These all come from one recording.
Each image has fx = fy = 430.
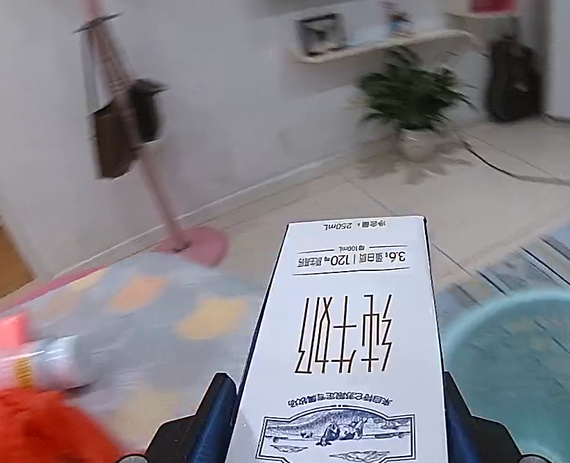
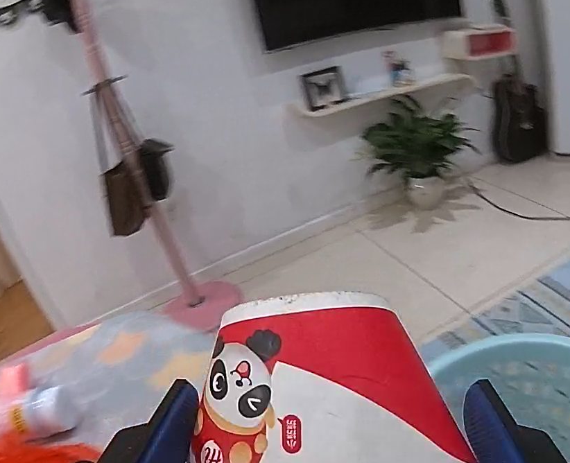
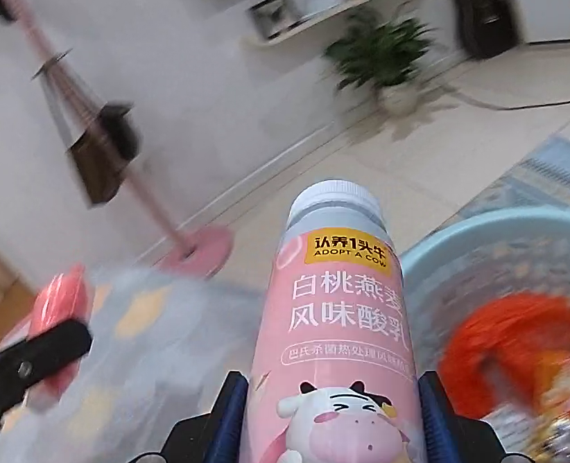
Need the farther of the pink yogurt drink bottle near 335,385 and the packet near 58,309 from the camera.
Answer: Of the two, the pink yogurt drink bottle near 335,385 and the packet near 58,309, the farther is the packet.
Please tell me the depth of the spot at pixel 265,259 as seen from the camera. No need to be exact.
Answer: The spot at pixel 265,259 sits 1.6 m from the camera.
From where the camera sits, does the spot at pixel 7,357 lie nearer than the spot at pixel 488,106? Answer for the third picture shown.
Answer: Yes
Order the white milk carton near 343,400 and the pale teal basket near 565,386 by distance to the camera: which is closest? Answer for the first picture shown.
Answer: Looking at the white milk carton near 343,400 and the pale teal basket near 565,386, what sits nearer the lens is the white milk carton.
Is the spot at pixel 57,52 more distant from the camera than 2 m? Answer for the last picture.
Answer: No
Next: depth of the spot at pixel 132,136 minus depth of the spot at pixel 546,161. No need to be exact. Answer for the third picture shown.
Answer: Relative to the spot at pixel 546,161, the spot at pixel 132,136 is further back by 0.7 m.
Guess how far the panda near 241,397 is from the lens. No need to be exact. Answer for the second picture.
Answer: The z-distance from the camera to the panda near 241,397 is 0.1 m.
